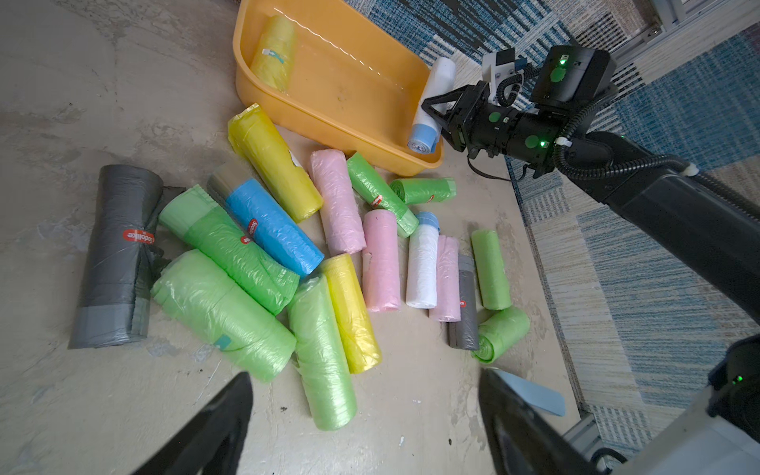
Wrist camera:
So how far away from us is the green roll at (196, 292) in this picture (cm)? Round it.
About 23 cm.
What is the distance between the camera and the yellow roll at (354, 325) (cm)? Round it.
About 31 cm.
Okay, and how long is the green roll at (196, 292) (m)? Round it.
About 0.13 m.
